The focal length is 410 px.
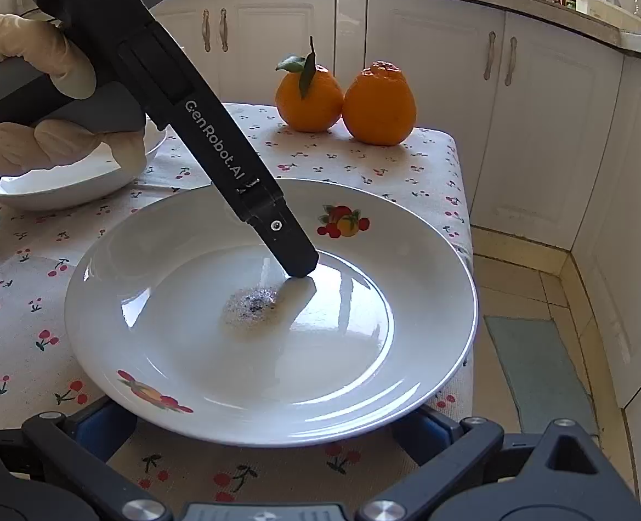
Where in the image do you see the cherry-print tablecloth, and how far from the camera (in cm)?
(5, 350), 15.8 cm

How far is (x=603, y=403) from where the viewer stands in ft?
2.466

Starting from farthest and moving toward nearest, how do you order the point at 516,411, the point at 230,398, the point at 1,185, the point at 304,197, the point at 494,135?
1. the point at 494,135
2. the point at 516,411
3. the point at 1,185
4. the point at 304,197
5. the point at 230,398

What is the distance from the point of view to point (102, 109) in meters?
0.147

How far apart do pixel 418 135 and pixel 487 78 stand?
0.711 meters

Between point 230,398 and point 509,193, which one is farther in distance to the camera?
point 509,193

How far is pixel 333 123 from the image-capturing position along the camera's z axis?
45.1 centimetres

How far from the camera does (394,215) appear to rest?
0.673 ft

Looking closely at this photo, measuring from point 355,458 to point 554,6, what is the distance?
45.69 inches

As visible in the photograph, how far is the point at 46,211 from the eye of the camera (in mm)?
277

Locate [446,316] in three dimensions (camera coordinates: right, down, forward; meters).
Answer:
(0.049, 0.021, 0.153)

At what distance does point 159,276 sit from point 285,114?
1.034ft

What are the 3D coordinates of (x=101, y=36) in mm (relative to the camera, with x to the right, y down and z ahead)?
(-74, -82, 114)

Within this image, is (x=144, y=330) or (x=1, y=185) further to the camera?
(x=1, y=185)

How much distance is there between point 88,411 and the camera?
92 millimetres

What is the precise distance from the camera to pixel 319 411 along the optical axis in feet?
0.442

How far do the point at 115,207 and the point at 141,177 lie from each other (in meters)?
0.059

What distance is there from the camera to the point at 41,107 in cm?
13.4
